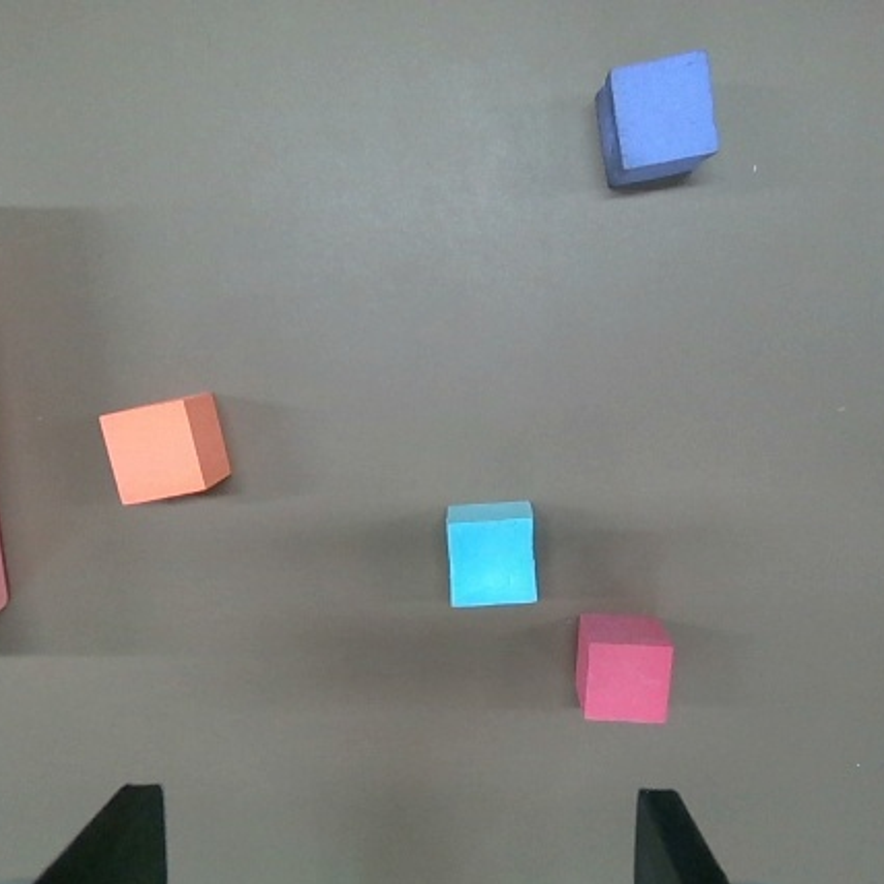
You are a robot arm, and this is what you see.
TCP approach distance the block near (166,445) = 37.2 centimetres
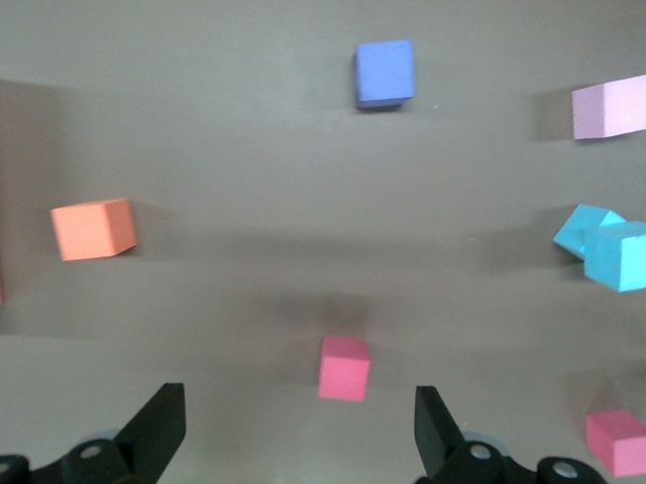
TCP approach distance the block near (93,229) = 29.1 centimetres
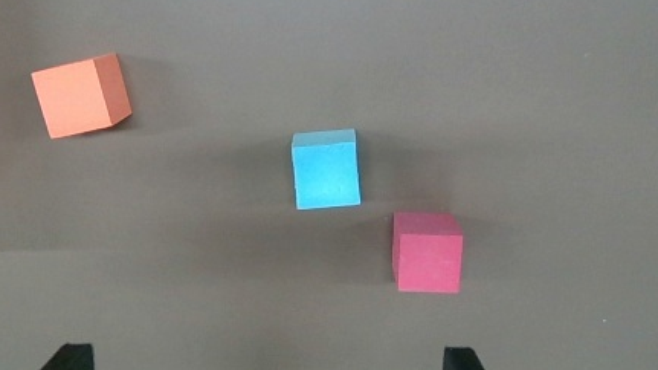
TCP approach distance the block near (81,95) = 36.8 centimetres
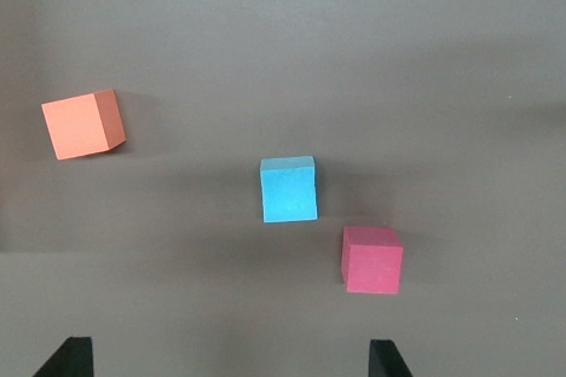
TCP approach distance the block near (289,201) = 34.5 centimetres
